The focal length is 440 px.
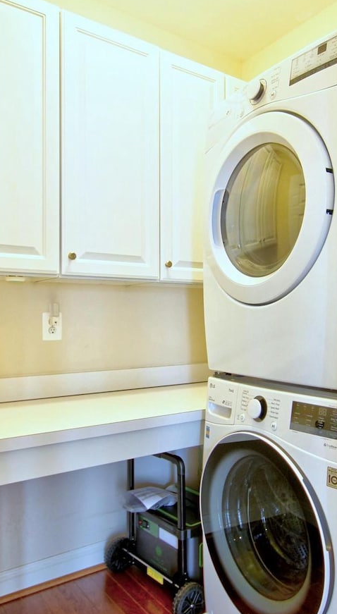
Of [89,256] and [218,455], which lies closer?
[218,455]

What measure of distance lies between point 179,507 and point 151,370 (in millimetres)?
671

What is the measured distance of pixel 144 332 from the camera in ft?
6.92

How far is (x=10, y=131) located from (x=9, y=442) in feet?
3.28

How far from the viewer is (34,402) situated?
172 centimetres

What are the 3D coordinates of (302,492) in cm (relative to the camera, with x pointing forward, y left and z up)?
(106, -34, -47)

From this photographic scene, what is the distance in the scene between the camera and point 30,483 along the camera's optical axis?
70.7 inches

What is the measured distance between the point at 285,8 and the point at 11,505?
2492 millimetres

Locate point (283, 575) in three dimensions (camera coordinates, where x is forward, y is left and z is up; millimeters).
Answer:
(1150, -318, -742)

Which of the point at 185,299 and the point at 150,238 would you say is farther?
the point at 185,299

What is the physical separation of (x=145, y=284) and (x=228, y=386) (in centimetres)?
80

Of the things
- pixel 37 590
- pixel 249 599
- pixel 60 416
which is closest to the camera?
pixel 249 599

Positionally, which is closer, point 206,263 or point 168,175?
point 206,263

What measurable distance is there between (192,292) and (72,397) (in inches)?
32.7

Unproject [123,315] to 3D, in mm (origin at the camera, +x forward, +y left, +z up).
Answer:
(2050, 211, -43)

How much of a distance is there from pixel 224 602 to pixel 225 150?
1.45 metres

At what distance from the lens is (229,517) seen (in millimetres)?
1334

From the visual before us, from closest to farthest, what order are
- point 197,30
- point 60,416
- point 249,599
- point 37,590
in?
point 249,599, point 60,416, point 37,590, point 197,30

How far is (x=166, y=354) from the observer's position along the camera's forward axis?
2175mm

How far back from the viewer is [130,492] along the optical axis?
1.89m

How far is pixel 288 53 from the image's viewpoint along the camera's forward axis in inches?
90.3

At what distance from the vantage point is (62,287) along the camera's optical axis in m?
1.89

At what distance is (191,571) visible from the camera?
1.68 metres
